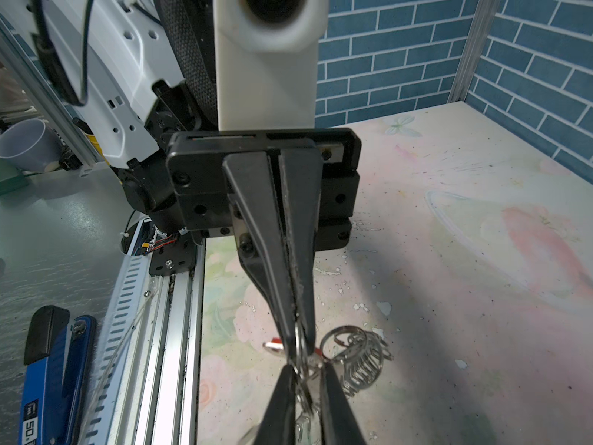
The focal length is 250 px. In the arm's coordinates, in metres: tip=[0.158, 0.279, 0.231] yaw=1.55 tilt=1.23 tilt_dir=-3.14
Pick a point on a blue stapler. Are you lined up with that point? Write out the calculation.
Blue stapler: pixel (52, 399)
Going straight down, the gripper lands at: (303, 373)
Offset right in the image ≈ -0.288 m
Offset up in the image ≈ 0.034 m (measured in the arm's xy plane; from this camera angle, the point appears below the landing spot)
Image right, in the arm's axes = (cos(yaw), sin(yaw)) = (cos(1.55), sin(1.55)) = (0.021, 1.000)
Image up, in the arm's axes = (-sin(yaw), cos(yaw)) = (-1.000, 0.021)
Move = offset right · image right + offset up · image up = -0.288 · (0.021, 1.000) + 0.034 · (-1.000, 0.021) = (-0.040, -0.287) m
Goal = tip + move = (0.158, 0.279) + (-0.040, -0.287) = (0.118, -0.008) m
Distance to move = √((-0.040)² + (-0.287)²) = 0.290 m
Lined up (within 0.02 m)? 0.290 ≥ 0.02, so no
